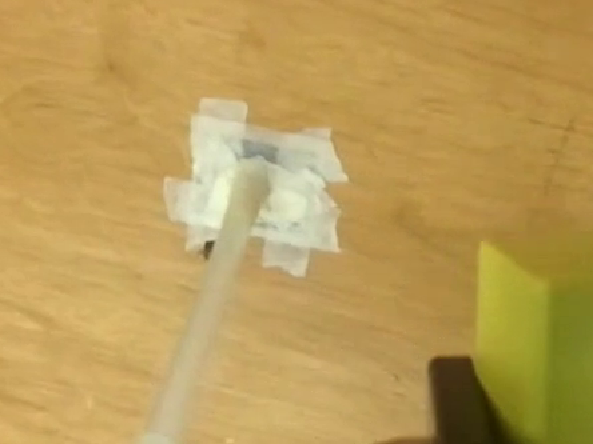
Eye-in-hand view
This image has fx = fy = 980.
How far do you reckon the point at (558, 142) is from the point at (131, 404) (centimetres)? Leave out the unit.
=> 15.2
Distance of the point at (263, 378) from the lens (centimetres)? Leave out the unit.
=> 29.2
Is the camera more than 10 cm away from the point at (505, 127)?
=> Yep
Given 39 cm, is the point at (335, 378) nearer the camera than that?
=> Yep
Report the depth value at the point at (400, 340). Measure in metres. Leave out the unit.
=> 0.277
